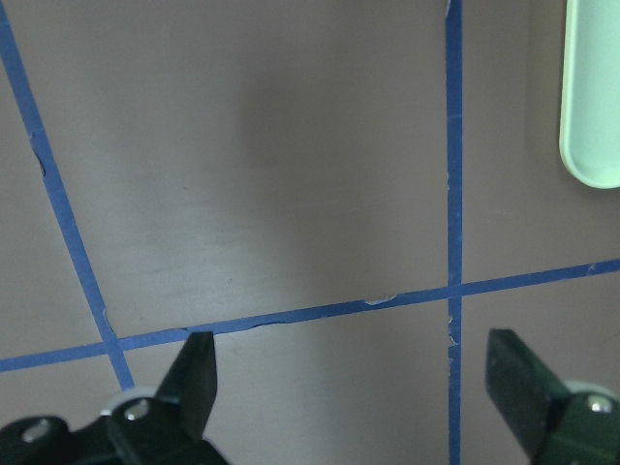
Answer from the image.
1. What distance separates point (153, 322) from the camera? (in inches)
approximately 12.0 inches
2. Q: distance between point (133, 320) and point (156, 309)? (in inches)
approximately 0.7 inches
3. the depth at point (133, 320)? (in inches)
approximately 11.9 inches
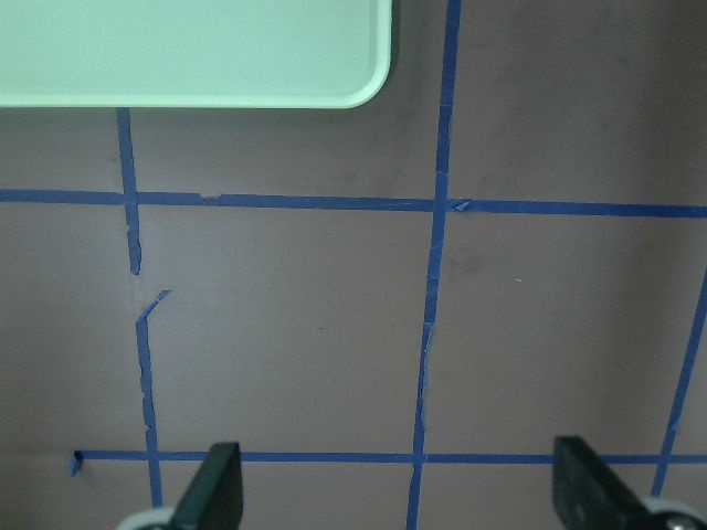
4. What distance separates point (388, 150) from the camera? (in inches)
approximately 15.6 inches
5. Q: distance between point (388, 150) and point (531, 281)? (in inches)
approximately 6.4 inches
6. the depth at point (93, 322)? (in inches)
approximately 16.9 inches
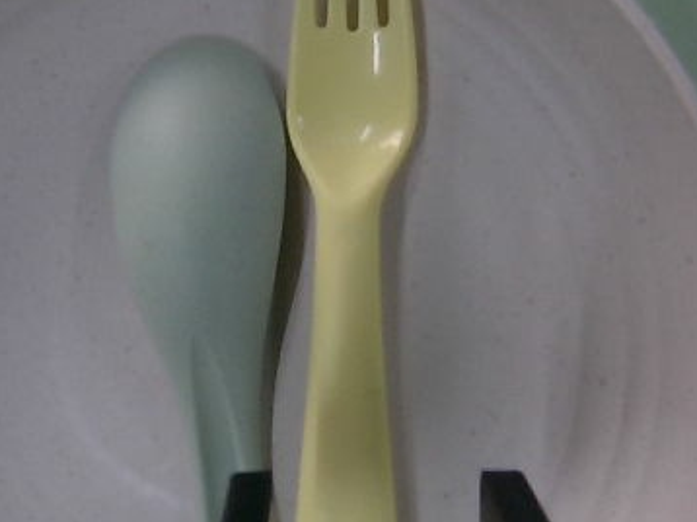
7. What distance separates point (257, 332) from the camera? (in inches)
approximately 7.0 inches
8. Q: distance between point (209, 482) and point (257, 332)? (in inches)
approximately 1.3 inches
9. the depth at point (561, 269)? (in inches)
approximately 6.9 inches
